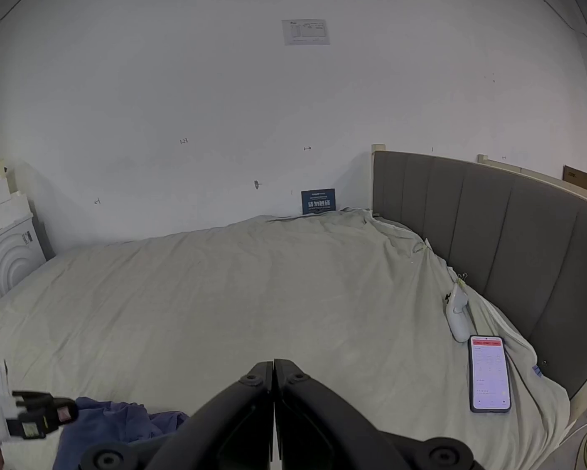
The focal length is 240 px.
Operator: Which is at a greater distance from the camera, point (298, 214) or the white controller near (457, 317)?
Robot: Point (298, 214).
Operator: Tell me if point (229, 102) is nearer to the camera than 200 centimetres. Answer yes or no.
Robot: Yes.
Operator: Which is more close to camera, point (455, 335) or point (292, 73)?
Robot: Point (455, 335).
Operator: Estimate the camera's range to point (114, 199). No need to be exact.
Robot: 109 centimetres.
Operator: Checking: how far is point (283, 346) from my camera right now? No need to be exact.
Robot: 41 centimetres.
